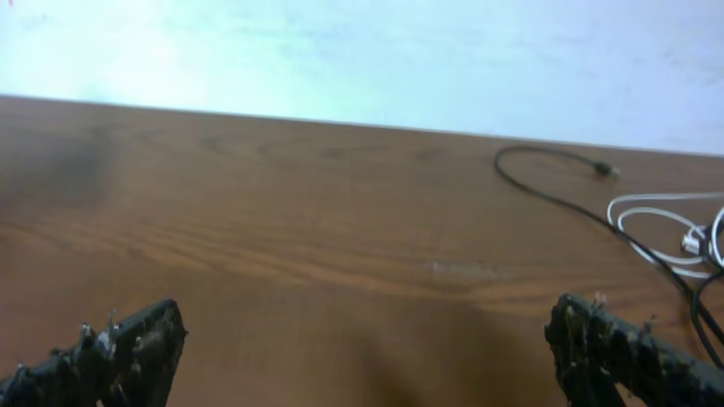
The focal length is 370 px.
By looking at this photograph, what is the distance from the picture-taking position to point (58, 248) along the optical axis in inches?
14.95

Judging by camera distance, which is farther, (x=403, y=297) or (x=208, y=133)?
(x=208, y=133)

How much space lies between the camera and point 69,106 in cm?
67.3

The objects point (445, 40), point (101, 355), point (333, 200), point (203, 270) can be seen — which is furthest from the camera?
point (445, 40)

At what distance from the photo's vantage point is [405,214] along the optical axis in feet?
1.414

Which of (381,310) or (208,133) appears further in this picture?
(208,133)

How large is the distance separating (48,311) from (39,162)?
12.13 inches

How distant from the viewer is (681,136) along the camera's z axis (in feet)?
1.790

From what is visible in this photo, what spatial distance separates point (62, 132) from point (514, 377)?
2.355ft

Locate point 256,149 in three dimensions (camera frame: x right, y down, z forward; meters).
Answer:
(-0.153, -0.078, 0.548)

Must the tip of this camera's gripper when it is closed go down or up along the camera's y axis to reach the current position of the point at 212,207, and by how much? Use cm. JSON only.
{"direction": "up", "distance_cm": 2.8}

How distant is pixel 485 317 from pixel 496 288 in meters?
0.037

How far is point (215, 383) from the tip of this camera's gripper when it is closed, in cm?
22.8

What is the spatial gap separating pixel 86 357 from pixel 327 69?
1.853 feet

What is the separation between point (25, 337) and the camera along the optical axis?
29.8 centimetres

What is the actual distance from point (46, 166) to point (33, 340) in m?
0.316

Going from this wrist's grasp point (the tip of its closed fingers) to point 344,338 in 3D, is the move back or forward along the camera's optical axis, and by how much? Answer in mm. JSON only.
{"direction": "forward", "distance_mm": 206}

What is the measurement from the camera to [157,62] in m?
0.624

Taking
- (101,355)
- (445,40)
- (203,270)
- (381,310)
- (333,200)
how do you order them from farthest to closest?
1. (445,40)
2. (333,200)
3. (203,270)
4. (381,310)
5. (101,355)

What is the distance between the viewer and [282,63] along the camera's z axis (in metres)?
0.586

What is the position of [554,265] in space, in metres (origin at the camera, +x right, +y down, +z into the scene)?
(0.198, 0.064, 0.369)

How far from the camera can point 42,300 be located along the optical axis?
328 millimetres

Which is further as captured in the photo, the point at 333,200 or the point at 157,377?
the point at 333,200

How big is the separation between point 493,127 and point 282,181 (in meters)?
0.346

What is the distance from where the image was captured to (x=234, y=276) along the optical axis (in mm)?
353

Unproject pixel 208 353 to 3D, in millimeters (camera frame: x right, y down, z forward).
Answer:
(-119, 120, 288)

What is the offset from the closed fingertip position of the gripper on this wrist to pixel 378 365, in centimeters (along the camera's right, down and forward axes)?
(1.5, 9.1, 18.7)
